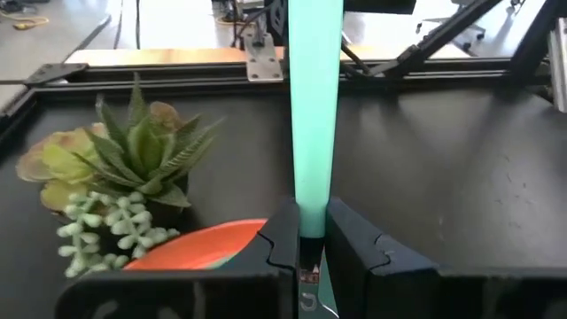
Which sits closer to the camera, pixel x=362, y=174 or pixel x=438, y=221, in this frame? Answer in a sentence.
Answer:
In the comparison between pixel x=362, y=174 and pixel x=438, y=221, the closer to the camera is pixel x=438, y=221.
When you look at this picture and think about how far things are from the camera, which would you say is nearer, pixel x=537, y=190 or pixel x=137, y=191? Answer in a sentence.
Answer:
Of the two, pixel x=537, y=190 and pixel x=137, y=191, the one nearest the camera is pixel x=137, y=191.
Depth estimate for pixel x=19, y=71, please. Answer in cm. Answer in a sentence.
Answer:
By my estimate, pixel x=19, y=71 is 206.2 cm from the camera.
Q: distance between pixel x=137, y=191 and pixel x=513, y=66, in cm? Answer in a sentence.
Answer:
The distance of pixel x=137, y=191 from pixel x=513, y=66 is about 56.7 cm.
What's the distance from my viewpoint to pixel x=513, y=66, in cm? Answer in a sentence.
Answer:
The z-distance from the camera to pixel x=513, y=66 is 46.0 cm.
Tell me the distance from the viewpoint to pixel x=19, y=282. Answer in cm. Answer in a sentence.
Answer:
Pixel x=19, y=282 has a depth from the camera of 21.0 cm.
